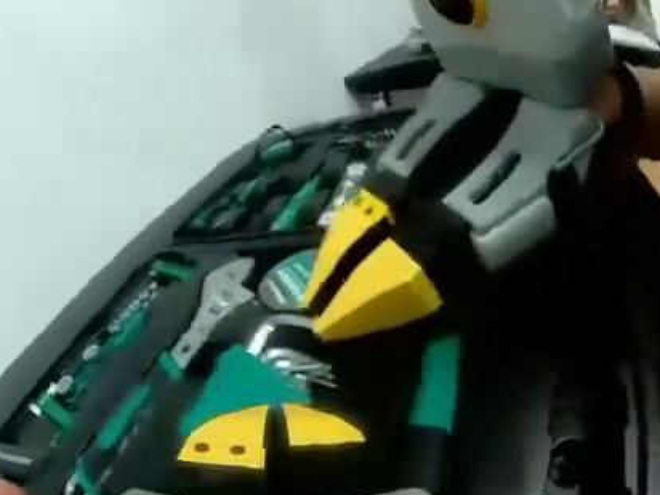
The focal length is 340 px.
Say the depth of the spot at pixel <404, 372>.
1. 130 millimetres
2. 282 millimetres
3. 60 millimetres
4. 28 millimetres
1
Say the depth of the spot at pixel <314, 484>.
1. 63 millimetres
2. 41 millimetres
1
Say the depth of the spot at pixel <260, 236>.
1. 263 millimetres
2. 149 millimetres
1
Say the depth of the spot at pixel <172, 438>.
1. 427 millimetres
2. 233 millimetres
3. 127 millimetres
3
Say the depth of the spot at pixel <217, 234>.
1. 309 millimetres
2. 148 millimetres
1
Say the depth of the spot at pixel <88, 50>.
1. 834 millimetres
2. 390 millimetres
2
